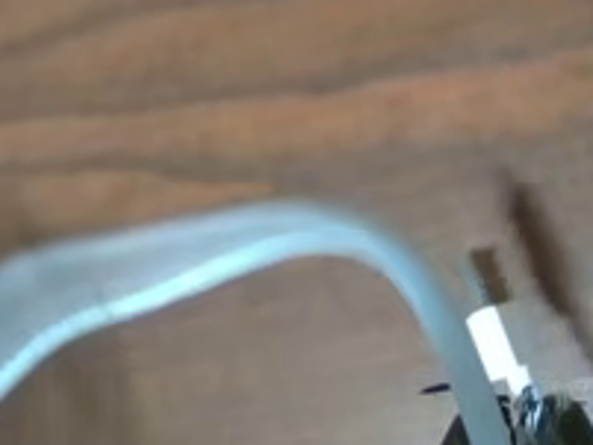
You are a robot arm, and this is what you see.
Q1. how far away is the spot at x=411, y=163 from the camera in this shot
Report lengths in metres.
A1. 0.222 metres

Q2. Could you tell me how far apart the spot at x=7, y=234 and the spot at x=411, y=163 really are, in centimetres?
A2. 12.1 centimetres

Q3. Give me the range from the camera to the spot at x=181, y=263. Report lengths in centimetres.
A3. 25.4 centimetres

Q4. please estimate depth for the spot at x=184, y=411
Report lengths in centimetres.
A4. 25.5 centimetres

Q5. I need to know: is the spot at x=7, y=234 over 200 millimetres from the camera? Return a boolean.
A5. true

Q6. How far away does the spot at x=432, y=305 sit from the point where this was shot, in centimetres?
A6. 22.0 centimetres

